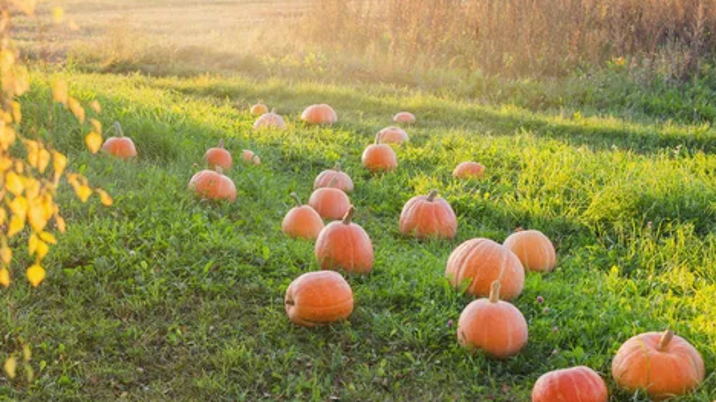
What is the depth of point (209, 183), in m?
5.24
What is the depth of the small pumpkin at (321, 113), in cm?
822.7
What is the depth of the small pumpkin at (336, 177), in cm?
576.2
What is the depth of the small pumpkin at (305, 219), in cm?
487.9
